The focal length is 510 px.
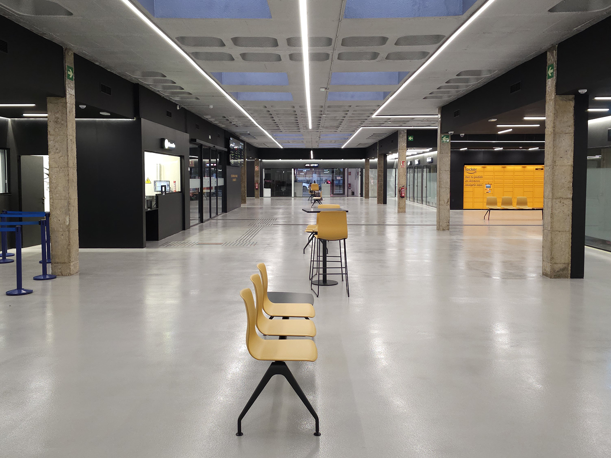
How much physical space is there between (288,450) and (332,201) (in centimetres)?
2821

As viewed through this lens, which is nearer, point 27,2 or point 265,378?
point 265,378

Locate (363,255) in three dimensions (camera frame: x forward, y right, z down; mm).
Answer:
(10156, 1139, 515)

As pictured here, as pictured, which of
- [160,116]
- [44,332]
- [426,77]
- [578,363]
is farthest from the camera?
[160,116]

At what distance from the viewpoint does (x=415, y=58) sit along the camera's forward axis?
8.46 m

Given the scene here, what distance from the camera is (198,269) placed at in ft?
27.7

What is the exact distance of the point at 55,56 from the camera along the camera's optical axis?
737 cm

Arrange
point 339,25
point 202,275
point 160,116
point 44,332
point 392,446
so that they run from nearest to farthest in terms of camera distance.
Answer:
point 392,446, point 44,332, point 339,25, point 202,275, point 160,116

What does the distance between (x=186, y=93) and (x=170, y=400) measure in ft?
31.6

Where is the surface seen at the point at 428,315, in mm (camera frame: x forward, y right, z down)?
(5678, 1355, 951)

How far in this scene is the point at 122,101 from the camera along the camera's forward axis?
1004cm

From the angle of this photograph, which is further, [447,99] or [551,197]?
[447,99]

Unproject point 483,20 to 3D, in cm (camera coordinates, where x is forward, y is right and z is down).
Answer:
(647, 222, -262)

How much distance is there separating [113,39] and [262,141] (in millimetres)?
21534

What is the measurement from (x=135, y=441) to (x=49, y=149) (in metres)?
6.27

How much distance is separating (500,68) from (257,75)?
4.79 m

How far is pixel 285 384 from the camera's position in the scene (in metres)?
3.75

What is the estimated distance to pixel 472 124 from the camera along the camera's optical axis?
12224mm

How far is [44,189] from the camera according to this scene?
37.9ft

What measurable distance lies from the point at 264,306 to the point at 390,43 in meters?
5.08

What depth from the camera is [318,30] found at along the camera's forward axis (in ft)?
22.9

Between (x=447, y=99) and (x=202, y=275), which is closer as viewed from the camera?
(x=202, y=275)

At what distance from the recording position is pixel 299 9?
617cm
